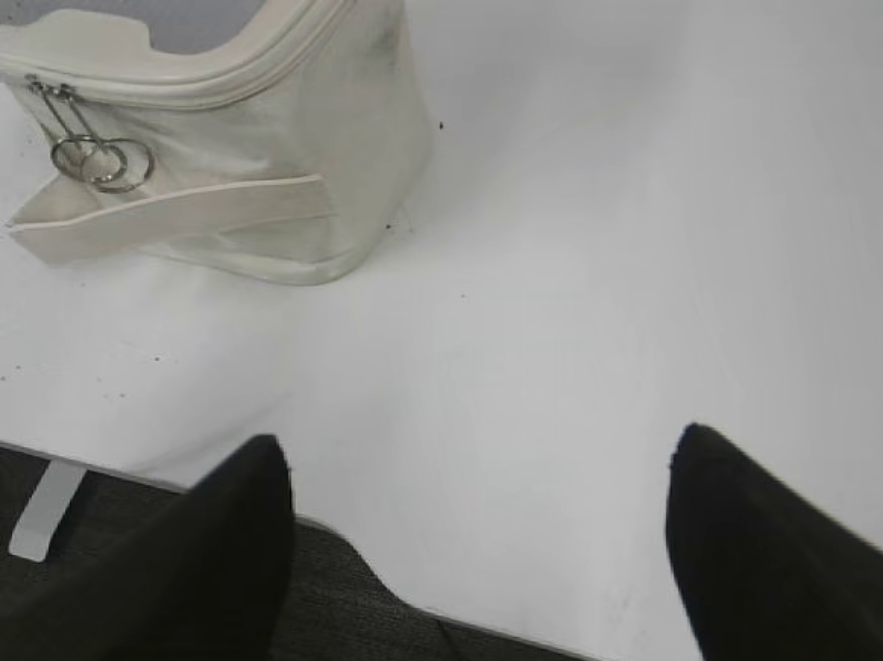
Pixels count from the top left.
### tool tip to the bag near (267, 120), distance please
roughly 10 in

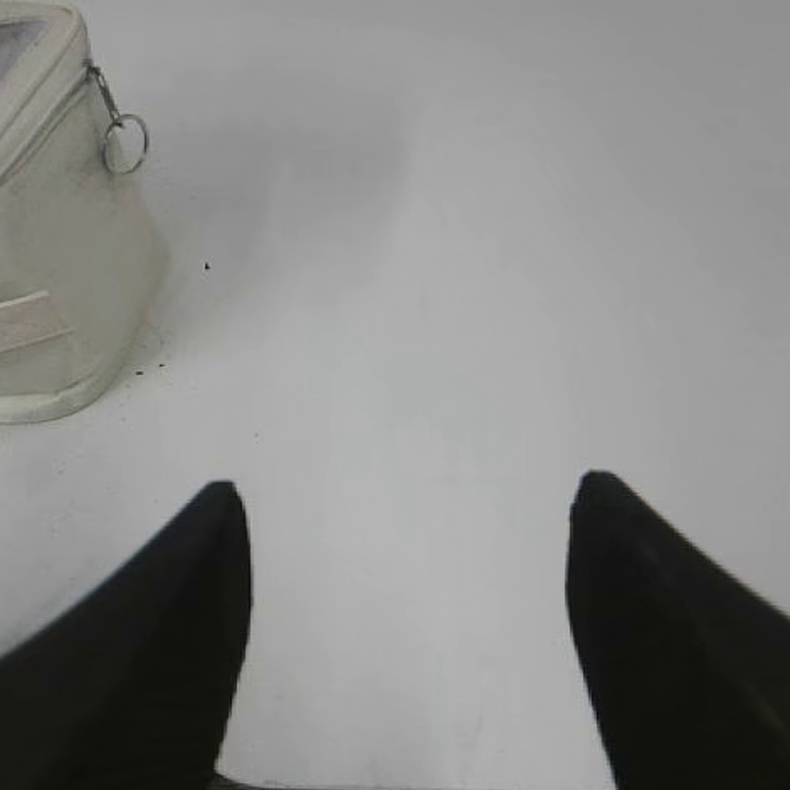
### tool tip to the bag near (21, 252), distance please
roughly 10 in

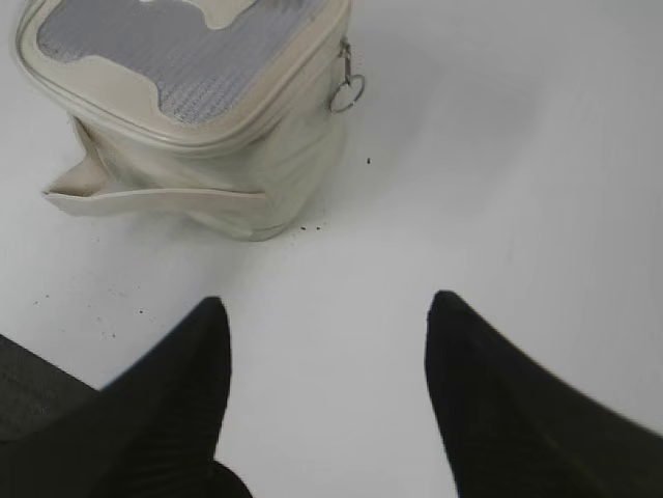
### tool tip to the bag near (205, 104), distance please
roughly 7 in

